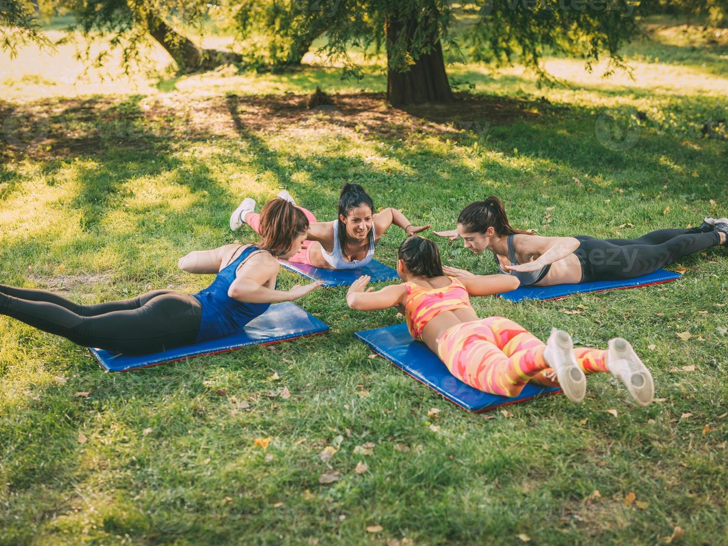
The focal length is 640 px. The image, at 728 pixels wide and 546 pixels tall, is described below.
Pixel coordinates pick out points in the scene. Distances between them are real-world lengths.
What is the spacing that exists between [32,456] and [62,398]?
562 mm

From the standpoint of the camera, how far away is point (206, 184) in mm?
9253

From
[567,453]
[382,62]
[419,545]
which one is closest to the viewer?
[419,545]

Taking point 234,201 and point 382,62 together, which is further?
point 382,62

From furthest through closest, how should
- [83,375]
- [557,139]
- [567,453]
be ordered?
[557,139] > [83,375] > [567,453]

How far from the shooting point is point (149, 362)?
4.47 metres

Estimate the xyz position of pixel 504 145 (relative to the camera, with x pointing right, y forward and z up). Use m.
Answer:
(2.44, 11.08, 2.22)

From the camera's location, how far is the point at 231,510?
3.17m

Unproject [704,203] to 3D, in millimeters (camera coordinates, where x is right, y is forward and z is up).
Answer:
(4517, 8495, 928)

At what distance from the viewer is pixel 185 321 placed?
15.1 ft

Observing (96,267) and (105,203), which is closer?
(96,267)

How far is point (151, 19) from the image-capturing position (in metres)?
13.5

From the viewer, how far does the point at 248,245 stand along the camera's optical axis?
4960 millimetres

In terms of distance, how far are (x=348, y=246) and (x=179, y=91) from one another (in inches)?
455

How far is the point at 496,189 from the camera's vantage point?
9.00 metres

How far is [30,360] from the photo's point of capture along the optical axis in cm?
456

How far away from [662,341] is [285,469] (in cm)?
311

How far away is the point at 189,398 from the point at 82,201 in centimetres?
544

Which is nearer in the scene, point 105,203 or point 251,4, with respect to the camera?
point 105,203

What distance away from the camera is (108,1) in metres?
12.4

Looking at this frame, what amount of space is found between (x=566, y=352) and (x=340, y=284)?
2979 mm

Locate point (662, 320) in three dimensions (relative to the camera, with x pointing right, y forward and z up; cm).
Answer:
(248, 531, -39)

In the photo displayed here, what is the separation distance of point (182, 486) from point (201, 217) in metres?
5.01
